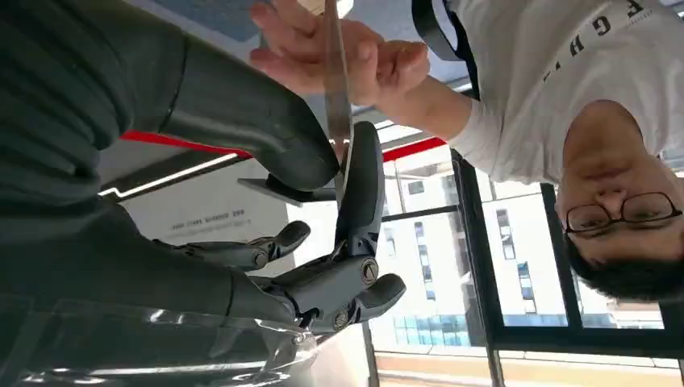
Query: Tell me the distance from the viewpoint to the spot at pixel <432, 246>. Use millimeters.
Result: It's roughly 3644 mm from the lens.
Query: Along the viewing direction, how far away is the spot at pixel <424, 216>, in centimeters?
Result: The depth is 370.1 cm.
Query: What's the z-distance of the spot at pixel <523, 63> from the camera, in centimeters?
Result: Roughly 69.8 cm from the viewpoint.
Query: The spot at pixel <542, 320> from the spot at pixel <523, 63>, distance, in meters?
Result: That's roughly 3.005 m.
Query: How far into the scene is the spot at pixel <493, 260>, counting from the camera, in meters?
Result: That's 3.275 m.
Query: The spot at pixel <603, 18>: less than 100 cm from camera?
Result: yes
